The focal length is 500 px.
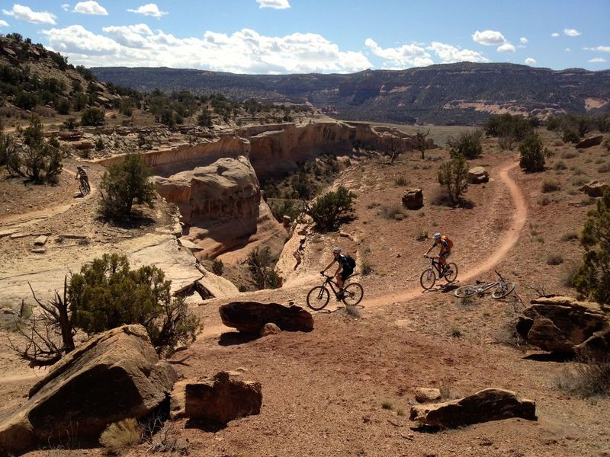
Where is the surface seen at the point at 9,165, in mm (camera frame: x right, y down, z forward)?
(-12703, -2704, 21328)

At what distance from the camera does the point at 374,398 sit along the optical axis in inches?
266

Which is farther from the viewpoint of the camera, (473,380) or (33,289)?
(33,289)

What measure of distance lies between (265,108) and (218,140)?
21.7m

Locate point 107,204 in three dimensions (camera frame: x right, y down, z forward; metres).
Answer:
(-7.75, -0.94, 19.52)

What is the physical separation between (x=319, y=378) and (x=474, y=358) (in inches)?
114

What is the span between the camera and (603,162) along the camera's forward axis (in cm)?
2339

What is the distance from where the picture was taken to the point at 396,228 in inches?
765

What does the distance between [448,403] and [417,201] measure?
16.4 metres

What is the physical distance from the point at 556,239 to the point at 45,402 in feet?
48.6

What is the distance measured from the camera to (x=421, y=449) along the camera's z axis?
5.17 metres

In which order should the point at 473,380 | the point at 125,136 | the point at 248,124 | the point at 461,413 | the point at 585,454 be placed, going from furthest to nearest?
the point at 248,124 > the point at 125,136 > the point at 473,380 > the point at 461,413 > the point at 585,454

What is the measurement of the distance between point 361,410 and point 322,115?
61009 mm

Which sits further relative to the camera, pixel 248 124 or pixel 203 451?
pixel 248 124

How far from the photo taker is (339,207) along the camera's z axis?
2177 centimetres

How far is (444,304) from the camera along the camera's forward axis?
11805mm

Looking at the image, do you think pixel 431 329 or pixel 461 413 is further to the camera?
pixel 431 329

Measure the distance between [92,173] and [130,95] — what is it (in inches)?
889

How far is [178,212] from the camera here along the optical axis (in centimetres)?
2283

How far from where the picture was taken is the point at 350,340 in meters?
9.26

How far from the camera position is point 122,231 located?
1838 cm

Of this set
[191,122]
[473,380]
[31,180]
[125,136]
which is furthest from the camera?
[191,122]

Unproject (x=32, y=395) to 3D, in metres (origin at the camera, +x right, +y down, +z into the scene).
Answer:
(-3.46, 2.12, 6.30)
